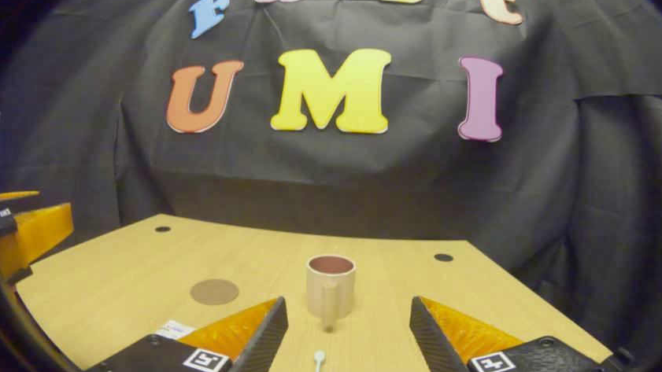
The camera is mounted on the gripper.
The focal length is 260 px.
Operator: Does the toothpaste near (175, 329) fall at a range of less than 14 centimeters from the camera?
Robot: No
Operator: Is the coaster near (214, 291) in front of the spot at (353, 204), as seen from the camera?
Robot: Yes
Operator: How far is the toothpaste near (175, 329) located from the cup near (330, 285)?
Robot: 26.6 centimeters
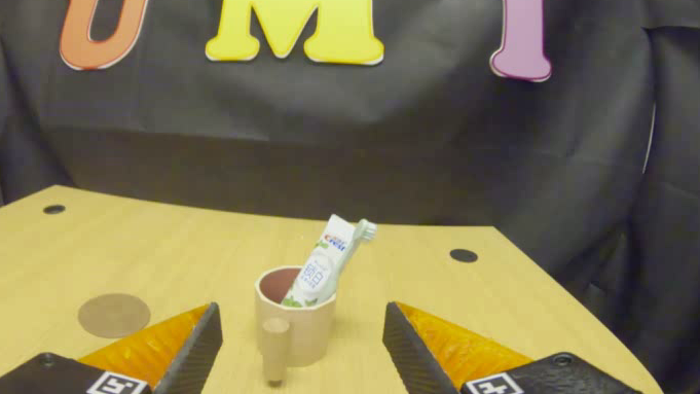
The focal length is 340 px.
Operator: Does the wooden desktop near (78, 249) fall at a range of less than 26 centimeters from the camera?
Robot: No
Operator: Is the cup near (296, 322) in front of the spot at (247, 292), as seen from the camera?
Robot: Yes
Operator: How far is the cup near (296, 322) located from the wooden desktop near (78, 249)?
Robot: 43.5 centimeters
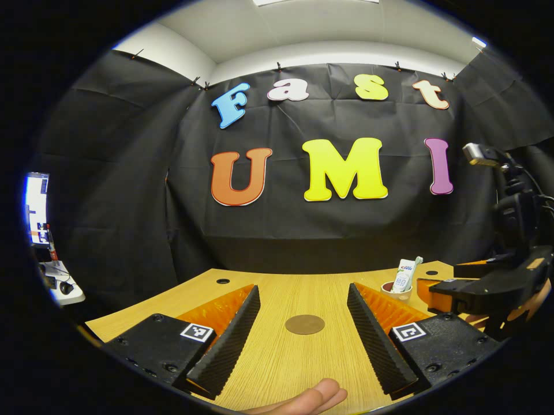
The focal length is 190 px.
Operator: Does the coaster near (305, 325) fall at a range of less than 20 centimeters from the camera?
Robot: No
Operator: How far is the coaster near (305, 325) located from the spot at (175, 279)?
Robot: 70.2 centimeters
